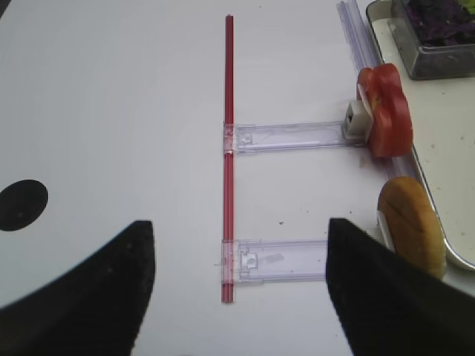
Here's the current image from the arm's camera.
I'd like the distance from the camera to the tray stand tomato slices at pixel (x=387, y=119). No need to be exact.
roughly 13 inches
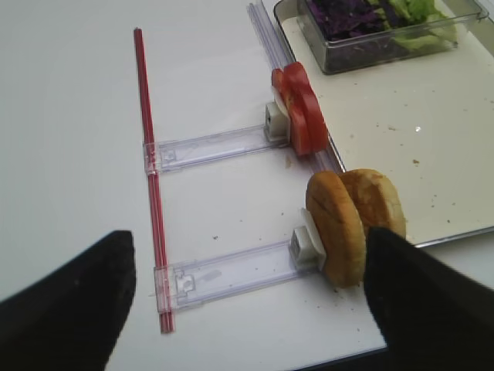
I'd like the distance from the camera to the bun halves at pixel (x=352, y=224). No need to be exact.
roughly 10 inches
